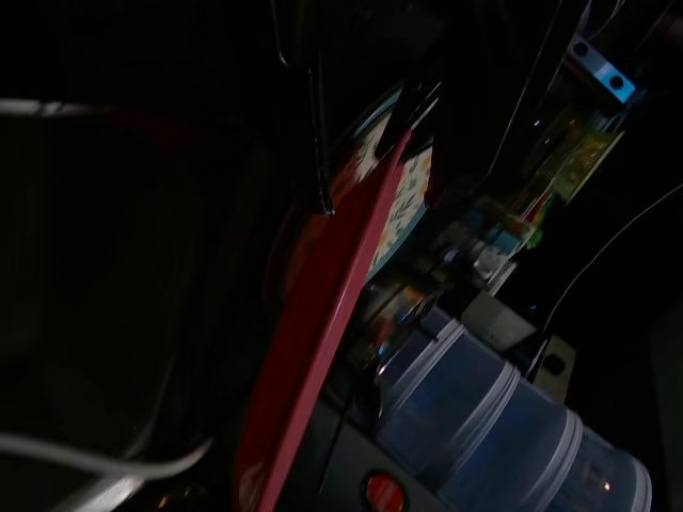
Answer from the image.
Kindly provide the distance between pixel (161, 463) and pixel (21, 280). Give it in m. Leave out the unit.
0.216
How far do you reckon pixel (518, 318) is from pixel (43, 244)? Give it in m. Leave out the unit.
0.739
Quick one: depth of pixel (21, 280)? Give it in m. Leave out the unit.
0.391
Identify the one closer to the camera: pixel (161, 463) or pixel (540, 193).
pixel (161, 463)
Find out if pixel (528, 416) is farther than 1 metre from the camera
No.
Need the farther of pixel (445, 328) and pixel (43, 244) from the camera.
pixel (445, 328)
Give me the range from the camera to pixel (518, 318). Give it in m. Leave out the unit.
0.789
